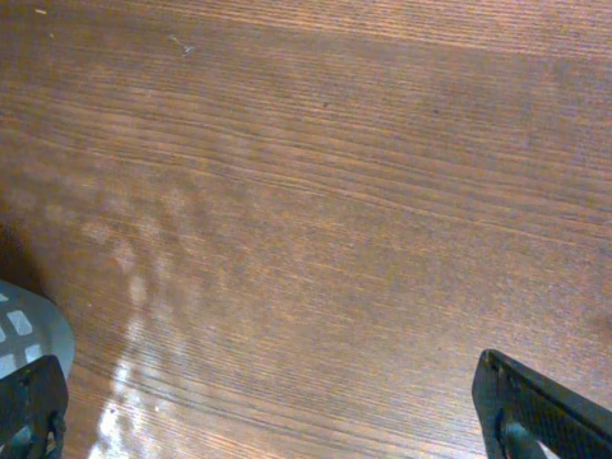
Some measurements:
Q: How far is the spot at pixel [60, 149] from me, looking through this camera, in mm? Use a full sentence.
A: Along the camera's viewing axis, the spot at pixel [60, 149] is 297 millimetres out.
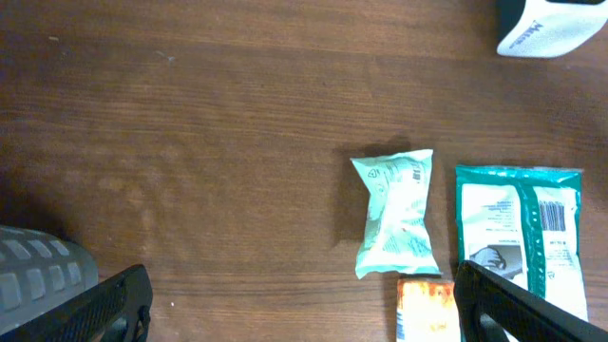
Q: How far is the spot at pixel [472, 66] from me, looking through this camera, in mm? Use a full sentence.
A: Along the camera's viewing axis, the spot at pixel [472, 66] is 359 millimetres out.
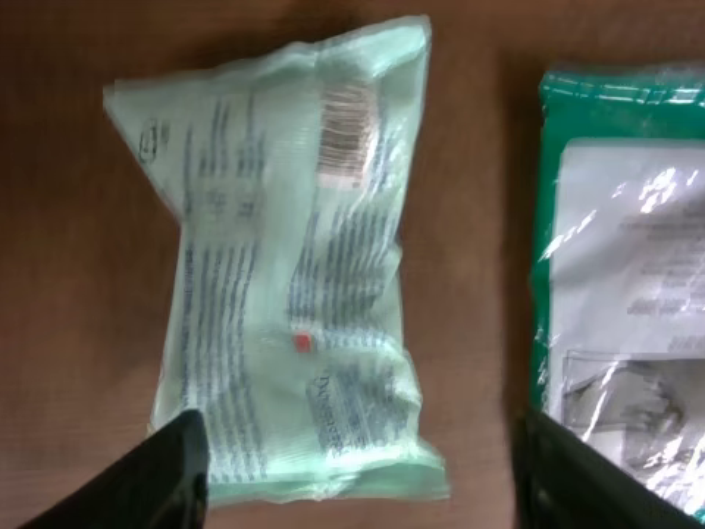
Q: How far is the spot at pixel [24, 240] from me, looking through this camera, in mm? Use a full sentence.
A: Along the camera's viewing axis, the spot at pixel [24, 240] is 148 millimetres out.
